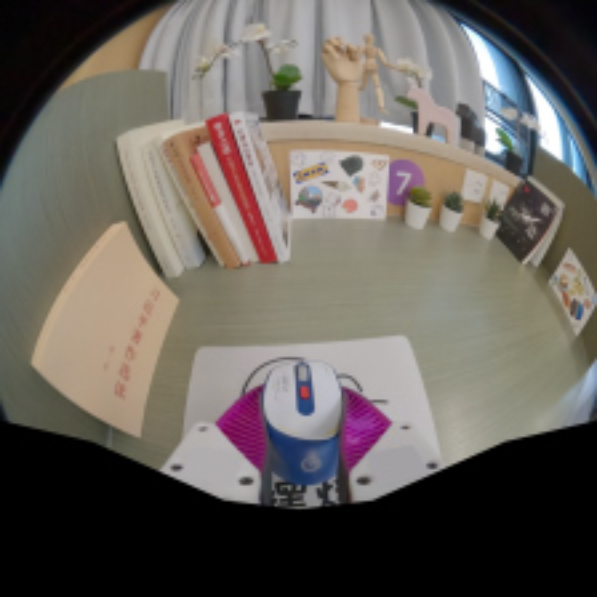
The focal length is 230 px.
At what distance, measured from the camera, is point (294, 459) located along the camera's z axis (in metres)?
0.104

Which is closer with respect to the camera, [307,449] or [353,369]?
[307,449]

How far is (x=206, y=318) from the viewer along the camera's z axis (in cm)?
29.4

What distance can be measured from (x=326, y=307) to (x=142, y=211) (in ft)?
0.992

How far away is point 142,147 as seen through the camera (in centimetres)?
20.8

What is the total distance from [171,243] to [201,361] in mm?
198

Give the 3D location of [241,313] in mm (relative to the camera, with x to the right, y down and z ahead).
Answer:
(-76, 20, 301)

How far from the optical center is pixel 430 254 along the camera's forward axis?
0.390 m

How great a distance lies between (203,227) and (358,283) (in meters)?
0.243

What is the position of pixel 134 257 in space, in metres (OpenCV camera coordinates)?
(-0.207, -0.051, 0.237)

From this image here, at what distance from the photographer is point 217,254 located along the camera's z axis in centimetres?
35.0

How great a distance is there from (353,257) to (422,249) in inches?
6.07

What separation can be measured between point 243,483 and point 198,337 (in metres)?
0.239

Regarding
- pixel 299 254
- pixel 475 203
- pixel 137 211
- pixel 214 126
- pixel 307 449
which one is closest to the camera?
pixel 307 449

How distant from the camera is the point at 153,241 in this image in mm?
306

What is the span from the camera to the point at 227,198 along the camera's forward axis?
0.291 meters

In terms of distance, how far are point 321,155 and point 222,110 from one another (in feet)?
1.205

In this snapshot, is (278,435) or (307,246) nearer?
(278,435)

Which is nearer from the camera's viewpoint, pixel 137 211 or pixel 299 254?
pixel 137 211

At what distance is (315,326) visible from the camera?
28.3 centimetres

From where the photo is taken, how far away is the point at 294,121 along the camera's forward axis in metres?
0.375

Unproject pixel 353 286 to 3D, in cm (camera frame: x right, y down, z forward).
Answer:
(7.8, -1.6, 33.1)

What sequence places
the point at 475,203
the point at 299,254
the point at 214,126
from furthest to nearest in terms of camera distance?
the point at 475,203 > the point at 299,254 > the point at 214,126
